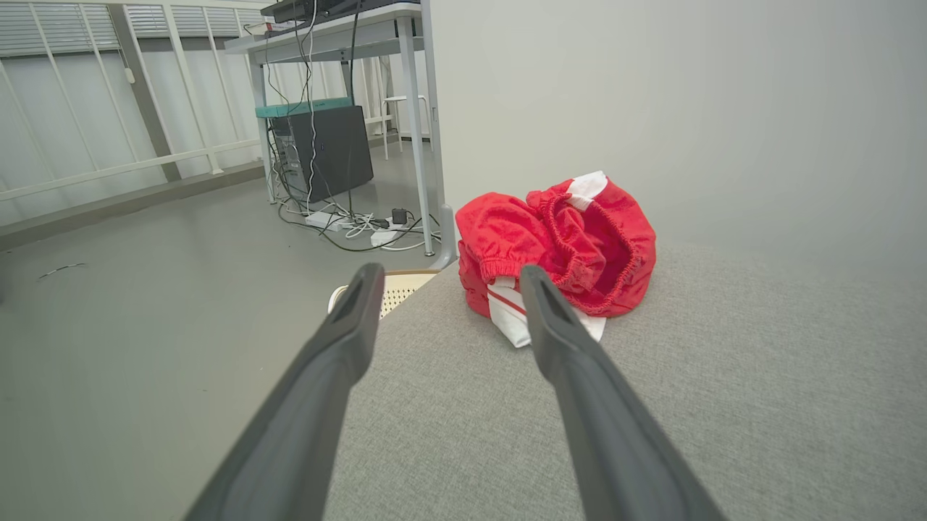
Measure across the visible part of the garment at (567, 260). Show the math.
Real size ≈ 18.1 cm
Edges: (461, 281), (655, 243)
Size in pixels = √((655 - 461)² + (281 - 243)²) = 198 px
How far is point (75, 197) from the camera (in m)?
1.940
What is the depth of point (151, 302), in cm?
129.8
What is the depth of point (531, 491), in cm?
20.3
